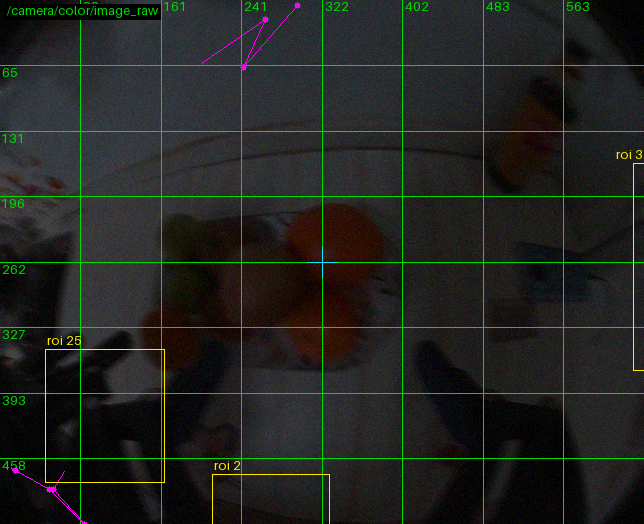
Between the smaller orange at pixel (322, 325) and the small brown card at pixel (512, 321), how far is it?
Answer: The direct distance between the small brown card at pixel (512, 321) and the smaller orange at pixel (322, 325) works out to 0.221 m.
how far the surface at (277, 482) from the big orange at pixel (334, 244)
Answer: The surface at (277, 482) and the big orange at pixel (334, 244) are 0.262 m apart.
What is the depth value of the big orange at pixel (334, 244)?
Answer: In camera coordinates, the big orange at pixel (334, 244) has a depth of 0.186 m.
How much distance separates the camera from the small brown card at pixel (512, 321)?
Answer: From where the picture was taken, the small brown card at pixel (512, 321) is about 0.218 m away.
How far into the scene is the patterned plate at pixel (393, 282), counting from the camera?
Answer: The distance from the camera to the patterned plate at pixel (393, 282) comes out to 0.225 m.
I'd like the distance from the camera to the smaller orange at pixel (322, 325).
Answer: The z-distance from the camera to the smaller orange at pixel (322, 325) is 0.186 m.
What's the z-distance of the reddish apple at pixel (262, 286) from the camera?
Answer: The camera sees the reddish apple at pixel (262, 286) at a depth of 0.166 m.
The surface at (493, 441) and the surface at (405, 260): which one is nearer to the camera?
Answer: Between the surface at (493, 441) and the surface at (405, 260), the one more in the foreground is the surface at (493, 441).
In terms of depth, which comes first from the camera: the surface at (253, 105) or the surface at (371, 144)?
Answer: Of the surface at (253, 105) and the surface at (371, 144), the one in front from the camera's view is the surface at (253, 105).
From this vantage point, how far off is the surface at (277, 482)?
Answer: The distance from the camera to the surface at (277, 482) comes out to 0.203 m.
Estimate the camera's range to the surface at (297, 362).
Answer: The surface at (297, 362) is at a depth of 0.217 m.
